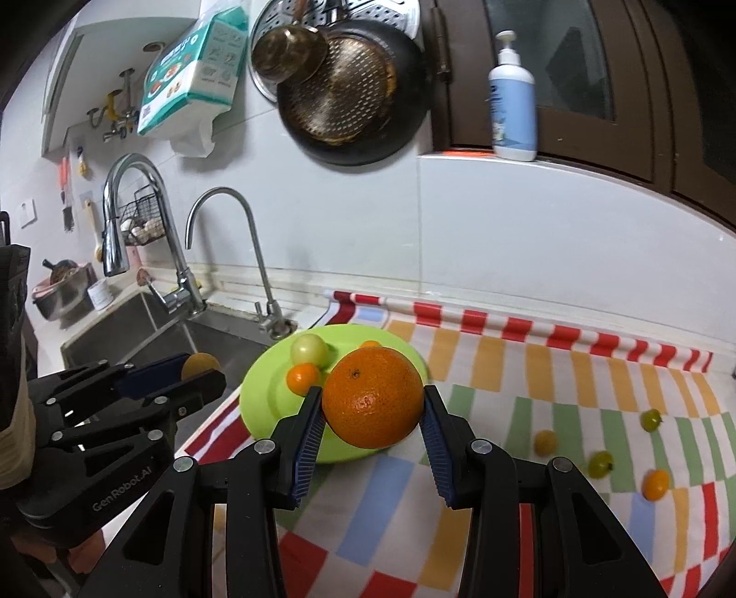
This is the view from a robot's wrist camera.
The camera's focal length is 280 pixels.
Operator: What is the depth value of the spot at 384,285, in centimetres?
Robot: 45.3 centimetres
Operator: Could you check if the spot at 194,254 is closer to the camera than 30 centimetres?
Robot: no
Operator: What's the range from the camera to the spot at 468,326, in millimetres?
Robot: 403 millimetres
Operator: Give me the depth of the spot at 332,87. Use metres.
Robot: 0.266 metres
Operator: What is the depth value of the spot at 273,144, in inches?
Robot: 15.3 inches
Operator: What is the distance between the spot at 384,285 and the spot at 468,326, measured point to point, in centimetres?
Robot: 14.6 centimetres
